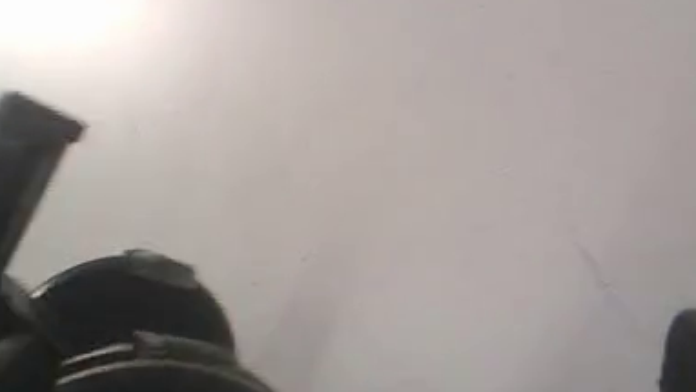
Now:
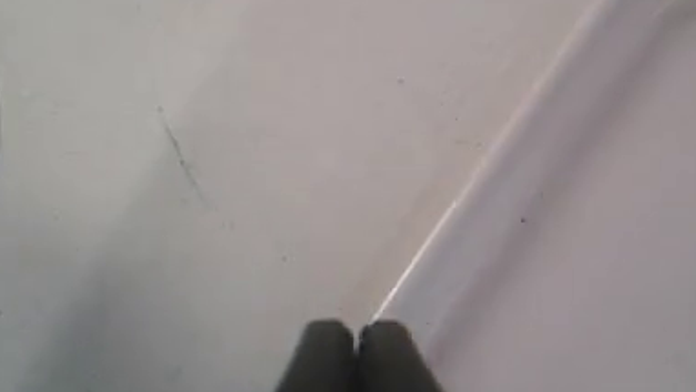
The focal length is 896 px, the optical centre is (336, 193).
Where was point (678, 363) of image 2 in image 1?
out of view
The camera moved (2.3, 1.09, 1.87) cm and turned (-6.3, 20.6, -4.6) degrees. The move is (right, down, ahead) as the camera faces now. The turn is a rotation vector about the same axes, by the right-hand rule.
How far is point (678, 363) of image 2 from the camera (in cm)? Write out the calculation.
Same point in image 1: out of view, so can't triangulate
Estimated depth ≈ 28.3 cm
